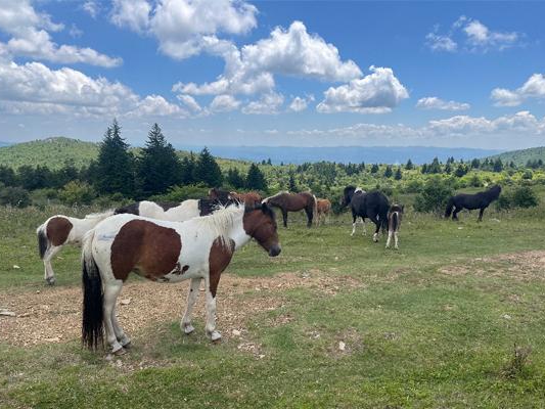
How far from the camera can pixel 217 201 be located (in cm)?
1172

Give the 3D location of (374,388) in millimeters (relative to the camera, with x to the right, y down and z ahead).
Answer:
(1418, 2550, 5419)

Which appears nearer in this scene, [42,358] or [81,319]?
[42,358]

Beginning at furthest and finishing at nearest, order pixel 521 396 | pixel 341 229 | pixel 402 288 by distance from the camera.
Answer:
pixel 341 229 > pixel 402 288 > pixel 521 396

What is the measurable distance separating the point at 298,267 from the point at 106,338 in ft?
22.0

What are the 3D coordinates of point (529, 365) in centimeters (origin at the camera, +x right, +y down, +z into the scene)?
(378, 238, 580)

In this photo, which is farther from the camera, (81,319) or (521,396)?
(81,319)

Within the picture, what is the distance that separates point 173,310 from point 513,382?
608cm

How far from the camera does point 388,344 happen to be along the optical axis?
6.65 m

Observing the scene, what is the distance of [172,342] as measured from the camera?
6724 mm

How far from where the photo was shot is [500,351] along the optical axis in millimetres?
6472

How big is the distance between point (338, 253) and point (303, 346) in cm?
796

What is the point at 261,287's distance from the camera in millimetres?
9785

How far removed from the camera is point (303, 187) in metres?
61.2

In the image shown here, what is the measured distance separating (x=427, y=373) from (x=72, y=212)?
22637 millimetres

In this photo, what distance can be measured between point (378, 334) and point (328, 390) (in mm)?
1987

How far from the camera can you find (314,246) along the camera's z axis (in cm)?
1555

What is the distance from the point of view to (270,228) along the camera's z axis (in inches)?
286

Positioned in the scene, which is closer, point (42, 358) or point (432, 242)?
point (42, 358)

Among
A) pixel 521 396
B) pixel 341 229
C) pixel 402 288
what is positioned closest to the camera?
pixel 521 396

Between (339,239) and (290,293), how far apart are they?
27.1ft

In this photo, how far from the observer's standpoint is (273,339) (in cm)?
681

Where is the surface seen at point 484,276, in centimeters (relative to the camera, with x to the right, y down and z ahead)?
(587, 200, 1089)
